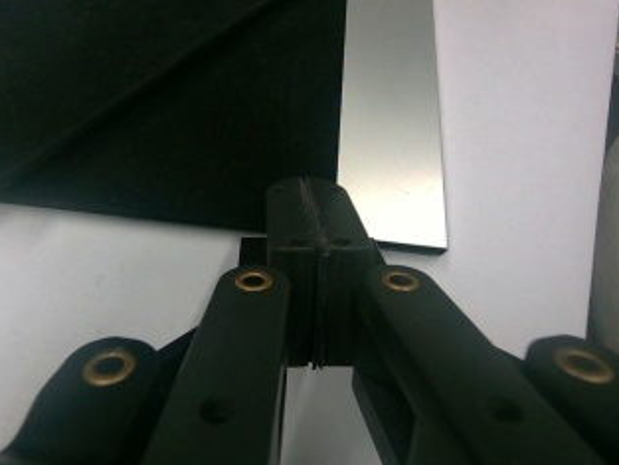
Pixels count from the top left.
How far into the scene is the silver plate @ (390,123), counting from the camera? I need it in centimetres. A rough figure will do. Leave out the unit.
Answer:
13
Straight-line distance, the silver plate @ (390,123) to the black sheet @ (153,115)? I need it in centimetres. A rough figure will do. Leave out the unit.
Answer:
7
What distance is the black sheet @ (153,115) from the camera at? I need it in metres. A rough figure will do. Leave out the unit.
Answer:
0.11
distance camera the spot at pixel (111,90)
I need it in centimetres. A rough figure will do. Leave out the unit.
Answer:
10
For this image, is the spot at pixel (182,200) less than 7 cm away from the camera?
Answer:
no
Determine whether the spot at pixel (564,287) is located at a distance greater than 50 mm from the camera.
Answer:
yes
